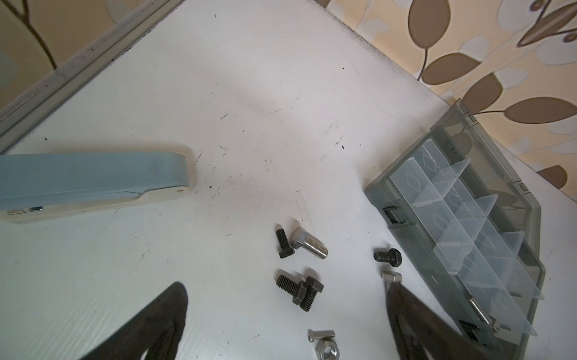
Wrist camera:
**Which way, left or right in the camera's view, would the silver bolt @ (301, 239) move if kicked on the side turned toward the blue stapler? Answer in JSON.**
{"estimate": "right"}

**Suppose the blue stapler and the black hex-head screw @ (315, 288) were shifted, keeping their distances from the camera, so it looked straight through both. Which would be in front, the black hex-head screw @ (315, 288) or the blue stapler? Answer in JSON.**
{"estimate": "the blue stapler"}

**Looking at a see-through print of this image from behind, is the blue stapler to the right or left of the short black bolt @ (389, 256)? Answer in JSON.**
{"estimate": "right"}

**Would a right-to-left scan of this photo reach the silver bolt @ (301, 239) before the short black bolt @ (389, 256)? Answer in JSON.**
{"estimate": "no"}

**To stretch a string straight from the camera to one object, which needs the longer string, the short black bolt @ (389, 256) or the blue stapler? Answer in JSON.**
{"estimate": "the short black bolt"}

